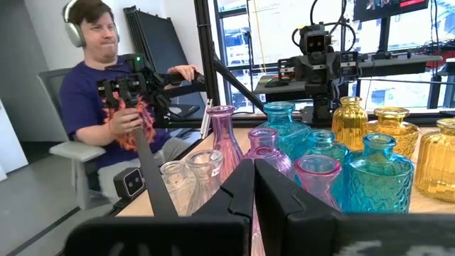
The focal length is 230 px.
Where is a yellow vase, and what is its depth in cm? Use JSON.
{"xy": [350, 120], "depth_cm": 38.1}
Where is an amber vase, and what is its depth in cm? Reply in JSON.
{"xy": [389, 125], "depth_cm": 33.6}
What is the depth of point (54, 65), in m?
3.18
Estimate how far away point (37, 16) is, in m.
2.99
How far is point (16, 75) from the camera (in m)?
3.41
